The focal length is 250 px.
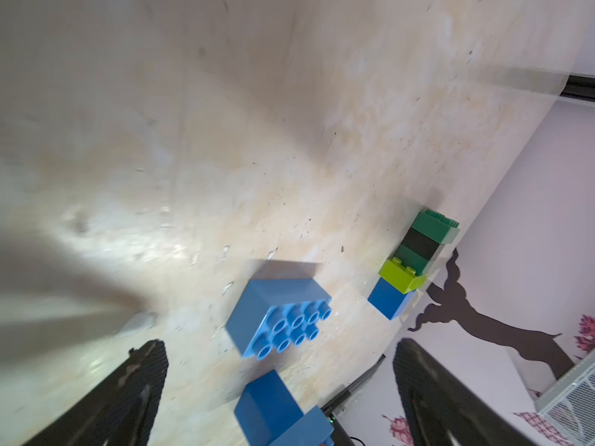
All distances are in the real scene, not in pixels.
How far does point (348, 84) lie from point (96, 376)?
0.15 metres

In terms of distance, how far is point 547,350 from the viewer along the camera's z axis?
0.57 m

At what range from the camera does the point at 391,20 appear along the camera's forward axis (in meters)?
0.11

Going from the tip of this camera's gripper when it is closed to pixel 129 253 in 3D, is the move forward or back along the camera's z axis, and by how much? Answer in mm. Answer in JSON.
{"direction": "back", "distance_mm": 18}

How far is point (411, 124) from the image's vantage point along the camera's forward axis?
0.17m

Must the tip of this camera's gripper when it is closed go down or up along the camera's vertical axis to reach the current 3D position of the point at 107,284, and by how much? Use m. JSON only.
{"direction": "up", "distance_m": 0.028}

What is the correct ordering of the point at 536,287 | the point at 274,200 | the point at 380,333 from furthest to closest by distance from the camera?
1. the point at 536,287
2. the point at 380,333
3. the point at 274,200

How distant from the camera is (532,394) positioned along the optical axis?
0.57m

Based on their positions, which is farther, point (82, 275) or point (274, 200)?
point (274, 200)

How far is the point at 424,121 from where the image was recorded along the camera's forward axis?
0.18 meters

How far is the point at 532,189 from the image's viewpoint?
0.59 m

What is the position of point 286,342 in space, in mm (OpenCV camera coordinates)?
(-7, 65, 147)

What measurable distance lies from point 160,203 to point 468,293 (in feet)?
2.46

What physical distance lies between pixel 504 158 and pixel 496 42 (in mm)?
357

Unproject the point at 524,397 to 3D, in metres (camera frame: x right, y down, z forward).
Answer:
(0.475, 0.344, 0.580)

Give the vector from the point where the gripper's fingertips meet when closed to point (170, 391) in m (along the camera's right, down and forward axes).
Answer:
(-0.060, 0.037, 0.035)

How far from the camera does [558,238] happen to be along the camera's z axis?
22.12 inches

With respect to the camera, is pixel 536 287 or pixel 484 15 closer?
pixel 484 15

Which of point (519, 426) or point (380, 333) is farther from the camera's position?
point (519, 426)

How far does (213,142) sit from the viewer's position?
80 millimetres

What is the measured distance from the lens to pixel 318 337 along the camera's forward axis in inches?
10.17

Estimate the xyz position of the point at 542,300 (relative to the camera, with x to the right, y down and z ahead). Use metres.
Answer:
(0.510, 0.151, 0.574)

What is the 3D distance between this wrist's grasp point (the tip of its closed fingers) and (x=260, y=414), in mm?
123

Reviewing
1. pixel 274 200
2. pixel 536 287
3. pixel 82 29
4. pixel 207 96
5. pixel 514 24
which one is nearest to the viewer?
pixel 82 29

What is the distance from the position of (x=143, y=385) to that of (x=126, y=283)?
0.03 m

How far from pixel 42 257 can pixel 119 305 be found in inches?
1.19

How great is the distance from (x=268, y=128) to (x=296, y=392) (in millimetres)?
307
